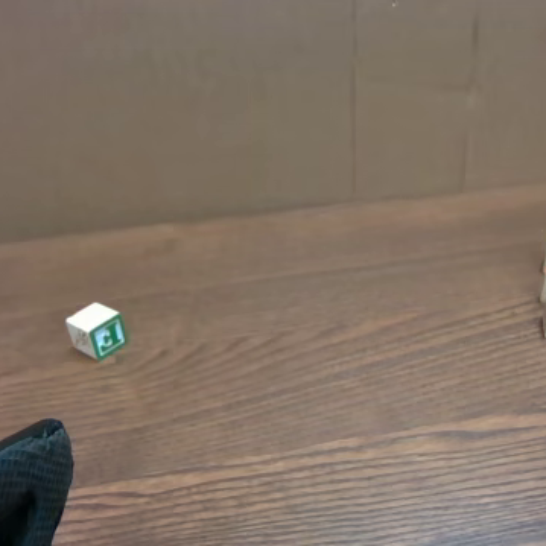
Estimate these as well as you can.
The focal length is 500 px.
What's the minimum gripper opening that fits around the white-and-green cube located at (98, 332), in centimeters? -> Maybe 4.1 centimeters.
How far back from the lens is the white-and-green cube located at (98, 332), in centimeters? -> About 37.0 centimeters from the camera.
